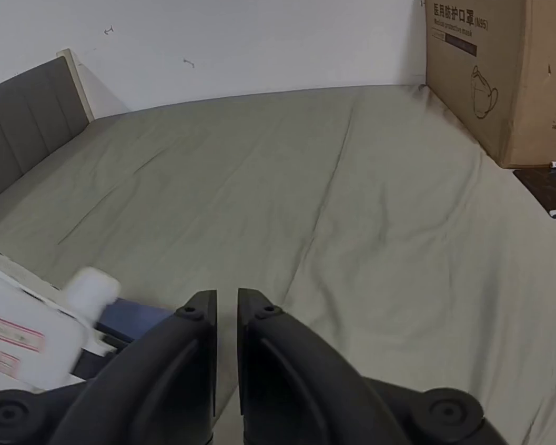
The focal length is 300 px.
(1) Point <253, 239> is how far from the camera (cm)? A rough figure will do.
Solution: 49 cm
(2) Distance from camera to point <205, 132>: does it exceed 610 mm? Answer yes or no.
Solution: yes
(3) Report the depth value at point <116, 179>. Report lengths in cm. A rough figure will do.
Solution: 69 cm
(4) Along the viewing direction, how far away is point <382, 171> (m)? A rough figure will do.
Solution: 0.59 m
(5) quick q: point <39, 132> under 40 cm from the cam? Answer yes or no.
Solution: no
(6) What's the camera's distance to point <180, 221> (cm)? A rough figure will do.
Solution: 54 cm
